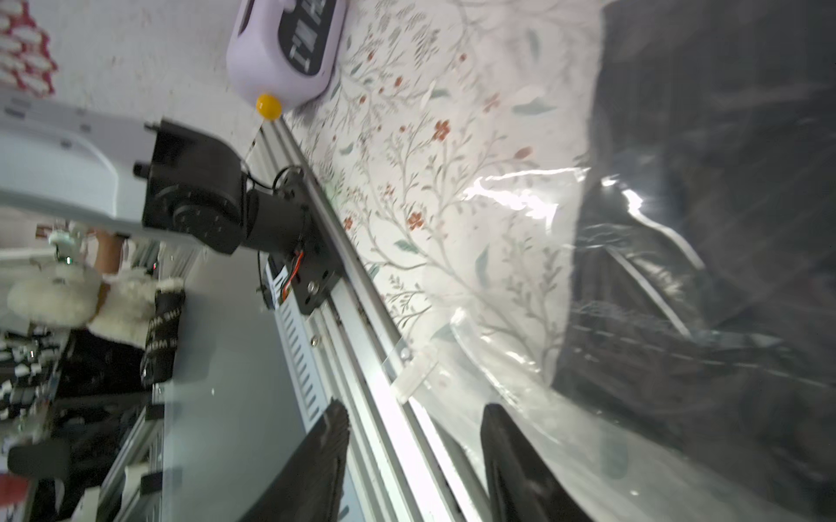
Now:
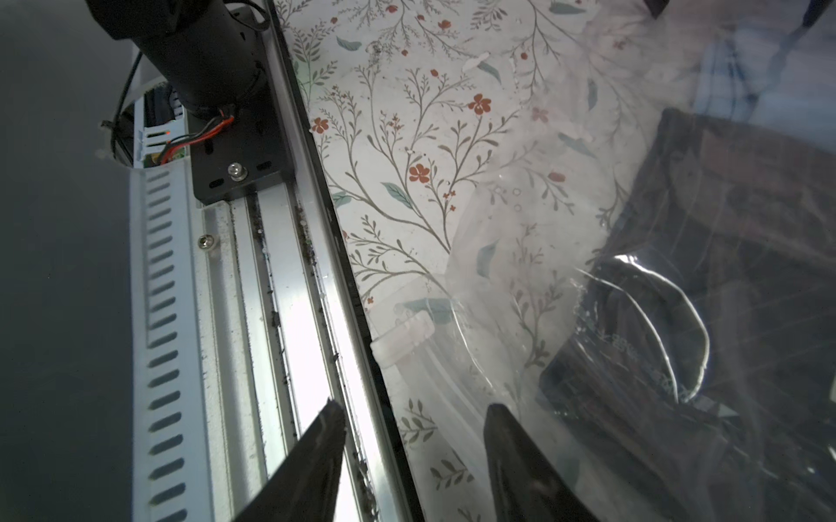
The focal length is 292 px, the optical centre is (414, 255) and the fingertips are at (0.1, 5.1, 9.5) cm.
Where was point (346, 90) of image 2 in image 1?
[355, 186]
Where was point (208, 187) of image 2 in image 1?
[305, 304]
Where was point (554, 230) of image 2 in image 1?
[534, 207]
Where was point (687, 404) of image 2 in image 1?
[707, 346]
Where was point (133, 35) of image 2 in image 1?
[236, 245]
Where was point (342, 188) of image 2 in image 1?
[372, 262]
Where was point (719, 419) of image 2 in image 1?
[759, 352]
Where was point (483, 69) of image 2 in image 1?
[435, 96]
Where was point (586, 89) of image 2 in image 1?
[527, 43]
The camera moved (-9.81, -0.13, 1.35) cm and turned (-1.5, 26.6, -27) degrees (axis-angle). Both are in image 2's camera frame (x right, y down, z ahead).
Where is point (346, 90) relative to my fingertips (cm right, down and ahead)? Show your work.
Same point in image 1: (355, 186)
Lens distortion: small
Corrected for the turn = (355, 186) rotated by (1.5, -26.6, 27) degrees = (245, 104)
Shift in x = 245 - 346 = -101 px
Pixels from centre = 245 - 414 = -169 px
Depth = (focal length * move right - pixels from centre * move ahead) / shift = (292 * (-9.81) - (-169) * 1.35) / (-101) = (-2864.52 - (-228.15)) / (-101) = -2636.37 / (-101) = 26.1 cm
Right of the camera ≈ -6.0 cm
Down from the camera ≈ -13.8 cm
From the fingertips = (right, down, depth) - fingertips = (-6.0, -13.8, 26.1) - (0.1, 5.1, 9.5) = (-6.1, -18.9, 16.6) cm
Between the fingers? no
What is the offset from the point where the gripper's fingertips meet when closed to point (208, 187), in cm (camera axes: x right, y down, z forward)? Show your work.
Same point in image 1: (305, 304)
Lens distortion: small
Corrected for the turn = (305, 304) rotated by (1.5, -26.6, 27) degrees = (92, 198)
Shift in x = 92 - 208 = -116 px
Pixels from centre = 92 - 414 = -322 px
Depth = (focal length * move right - pixels from centre * move ahead) / shift = (292 * (-9.81) - (-322) * 1.35) / (-116) = (-2864.52 - (-434.7)) / (-116) = -2429.82 / (-116) = 20.9 cm
Right of the camera ≈ -14.8 cm
Down from the camera ≈ -4.5 cm
From the fingertips = (right, down, depth) - fingertips = (-14.8, -4.5, 20.9) - (0.1, 5.1, 9.5) = (-14.9, -9.6, 11.4) cm
Between the fingers? no
